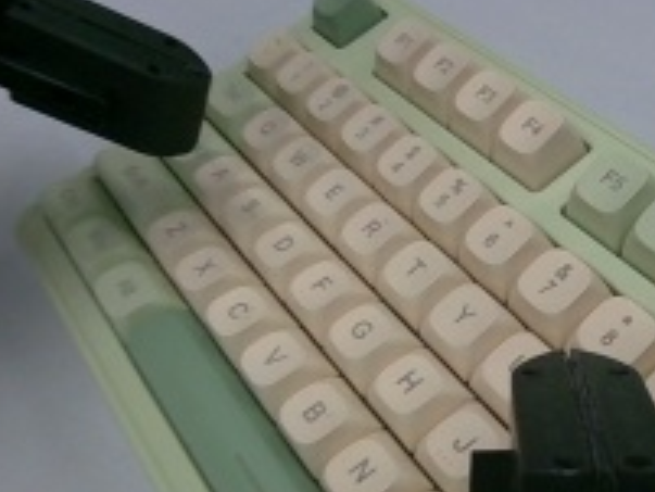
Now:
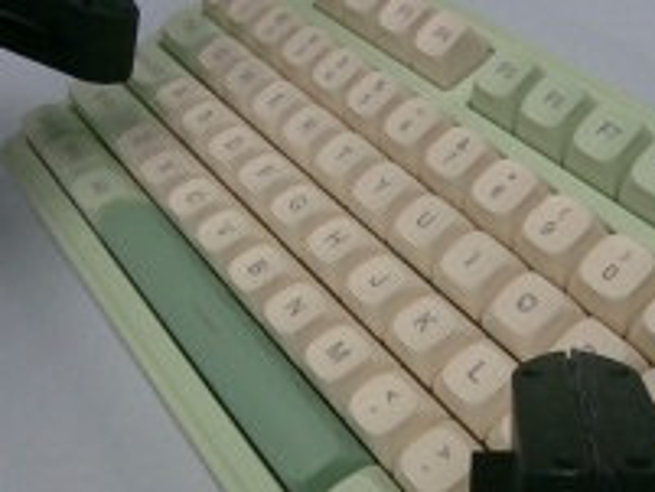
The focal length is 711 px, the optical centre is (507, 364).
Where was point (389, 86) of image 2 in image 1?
[470, 188]
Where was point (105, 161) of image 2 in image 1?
[135, 253]
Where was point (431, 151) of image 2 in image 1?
[525, 276]
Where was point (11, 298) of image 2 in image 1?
[21, 398]
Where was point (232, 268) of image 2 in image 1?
[285, 412]
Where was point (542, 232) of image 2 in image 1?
out of view
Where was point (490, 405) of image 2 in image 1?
out of view
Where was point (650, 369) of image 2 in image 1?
out of view
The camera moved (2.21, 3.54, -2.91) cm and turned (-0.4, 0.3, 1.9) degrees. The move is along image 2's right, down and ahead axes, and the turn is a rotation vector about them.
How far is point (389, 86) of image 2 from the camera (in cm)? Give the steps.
Match in image 1: (470, 188)
Lens distortion: small
With the camera's turn undone = (470, 188) rotated by (0.4, -0.3, -1.9) degrees = (460, 184)
Parallax in y = 184 - 86 = 98 px
Pixels from centre = 184 - 364 = -180 px
Depth = (focal length * move down - pixels from centre * move ahead) / parallax = (711 * 3.54 - (-180) * (-2.91)) / 98 = (2516.94 - 523.8) / 98 = 1993.14 / 98 = 20.3 cm
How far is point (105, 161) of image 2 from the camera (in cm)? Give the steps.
Match in image 1: (135, 253)
Lens distortion: small
With the camera's turn undone = (135, 253) rotated by (0.4, -0.3, -1.9) degrees = (126, 260)
Parallax in y = 260 - 161 = 99 px
Pixels from centre = 260 - 364 = -104 px
Depth = (focal length * move down - pixels from centre * move ahead) / parallax = (711 * 3.54 - (-104) * (-2.91)) / 99 = (2516.94 - 302.64) / 99 = 2214.3 / 99 = 22.4 cm
